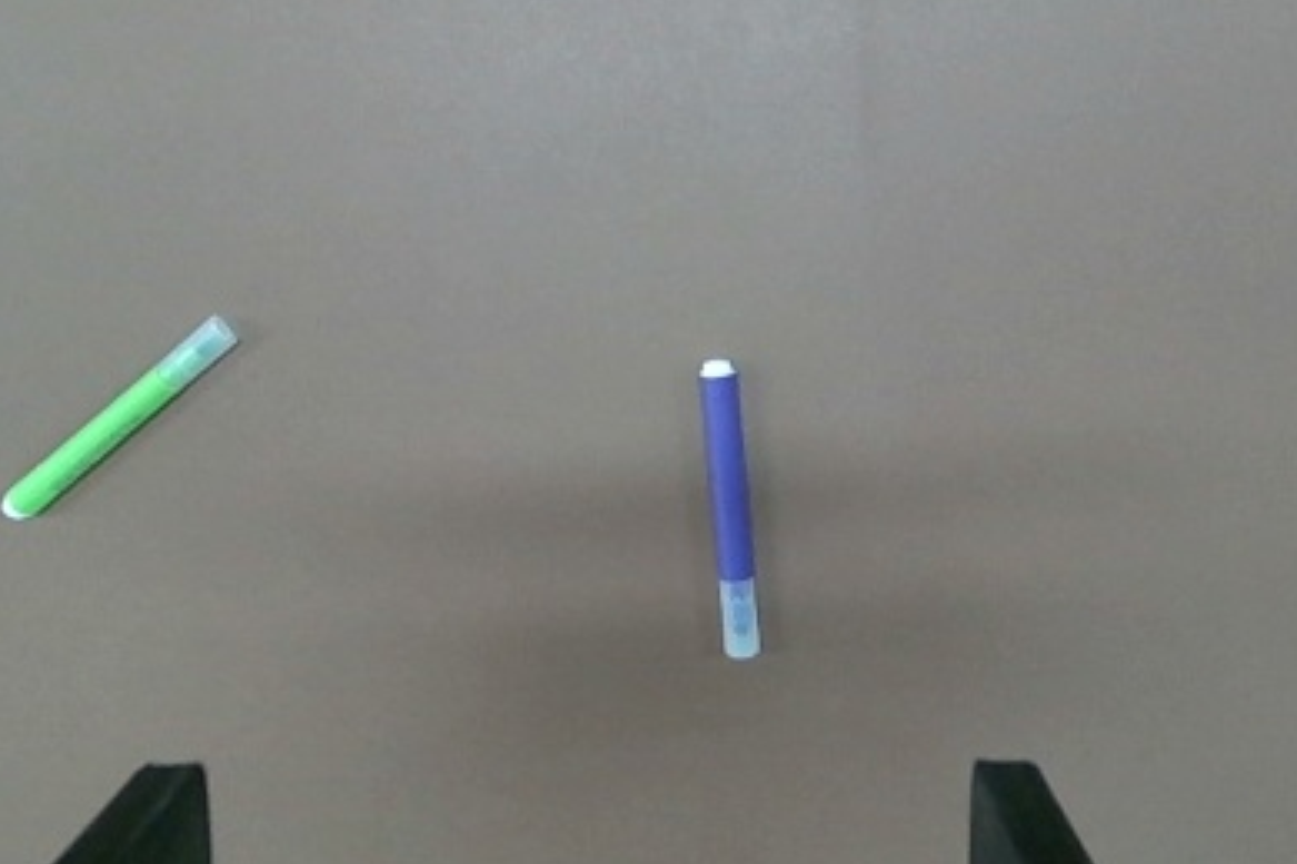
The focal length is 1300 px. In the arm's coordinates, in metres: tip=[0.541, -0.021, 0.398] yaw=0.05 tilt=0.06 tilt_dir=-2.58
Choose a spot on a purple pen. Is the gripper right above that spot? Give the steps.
Purple pen: at (718, 375)
Spot straight below the gripper: (702, 337)
Error right in the picture ≈ 0.007 m
Error up in the picture ≈ -0.015 m
Picture right, in the arm's axes = (cos(yaw), sin(yaw)) = (cos(0.05), sin(0.05)) = (0.999, 0.050)
Picture up, in the arm's axes = (-sin(yaw), cos(yaw)) = (-0.050, 0.999)
Move = error right × picture right + error up × picture up = 0.007 × (0.999, 0.050) + (-0.015) × (-0.050, 0.999) = (0.008, -0.015) m
Goal = tip + move = (0.541, -0.021) + (0.008, -0.015) = (0.549, -0.036) m
Distance to move = √(0.008² + (-0.015)²) = 0.017 m
Lined up (within 0.02 m)? 0.017 < 0.02, so yes
